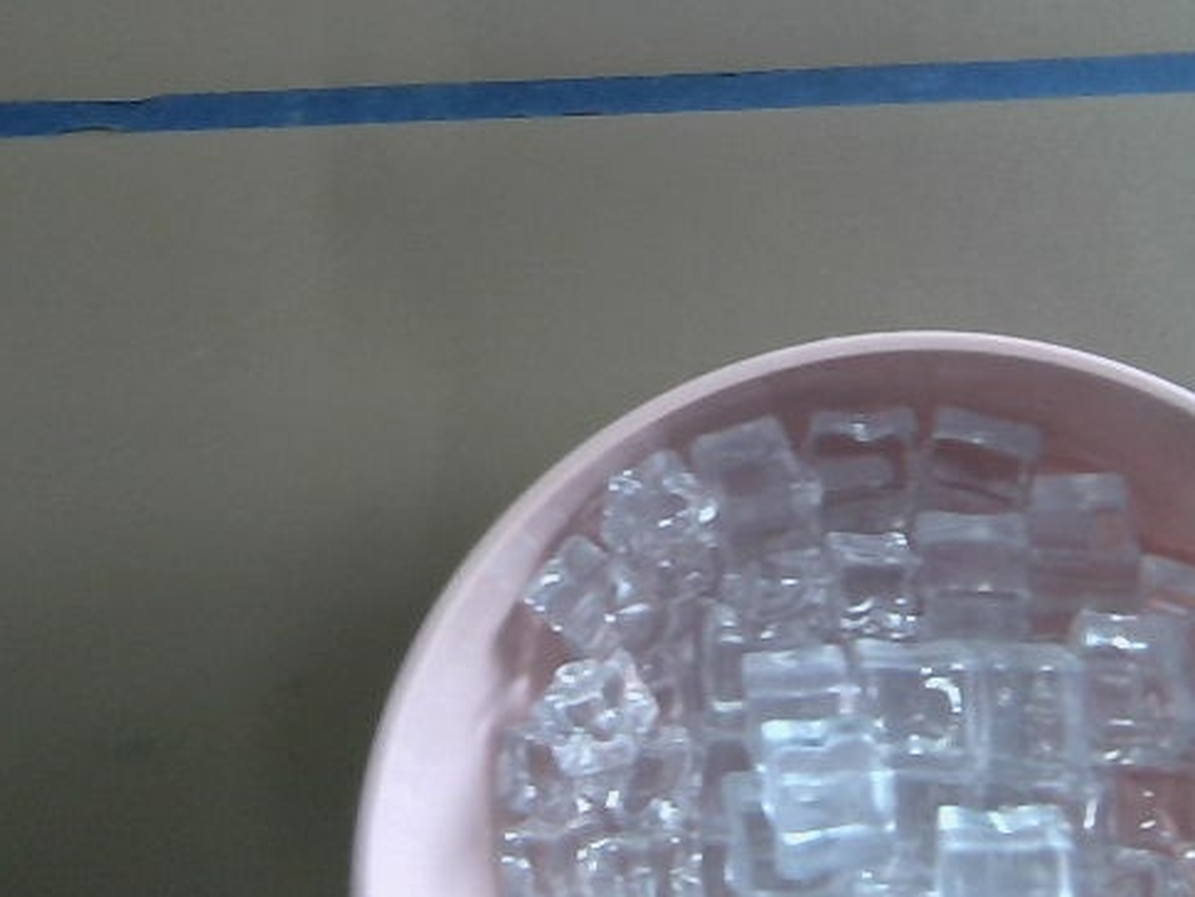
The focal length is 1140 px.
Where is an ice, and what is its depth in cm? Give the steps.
Position in the image: (856, 449)
Edges: (859, 412), (859, 531)
Apparent size = 531 - 412 = 119 px
Real size ~ 2.6 cm
Depth = focal length * real size / apparent size = 1140 * 2.6 / 119 = 24.9 cm
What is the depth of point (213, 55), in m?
0.312
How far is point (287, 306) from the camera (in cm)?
31.0
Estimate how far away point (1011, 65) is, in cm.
29.6
